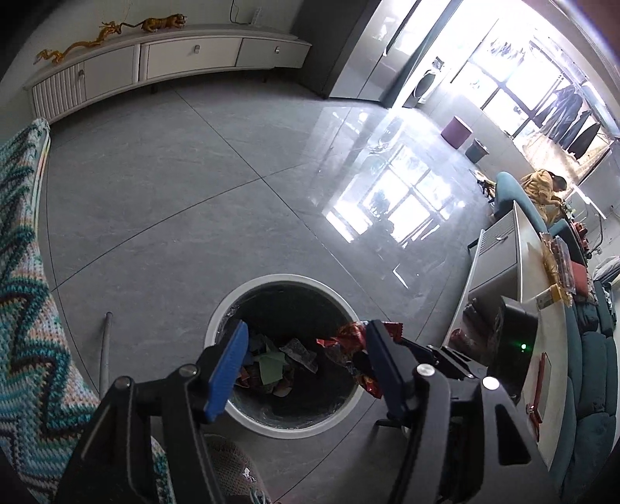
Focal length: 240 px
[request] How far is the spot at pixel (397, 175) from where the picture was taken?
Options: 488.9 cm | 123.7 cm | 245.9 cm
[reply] 123.7 cm
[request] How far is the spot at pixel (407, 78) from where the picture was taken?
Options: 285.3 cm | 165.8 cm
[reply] 165.8 cm
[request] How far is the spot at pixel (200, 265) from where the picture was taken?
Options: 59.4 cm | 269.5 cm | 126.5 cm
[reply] 59.4 cm
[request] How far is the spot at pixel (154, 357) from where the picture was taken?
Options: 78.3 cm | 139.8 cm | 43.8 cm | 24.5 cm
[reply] 43.8 cm
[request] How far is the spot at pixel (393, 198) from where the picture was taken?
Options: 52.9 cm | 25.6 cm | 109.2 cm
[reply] 109.2 cm
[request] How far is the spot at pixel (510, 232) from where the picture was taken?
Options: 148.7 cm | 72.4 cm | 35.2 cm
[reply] 72.4 cm
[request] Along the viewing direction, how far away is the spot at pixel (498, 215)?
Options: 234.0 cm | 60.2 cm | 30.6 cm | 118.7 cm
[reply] 118.7 cm
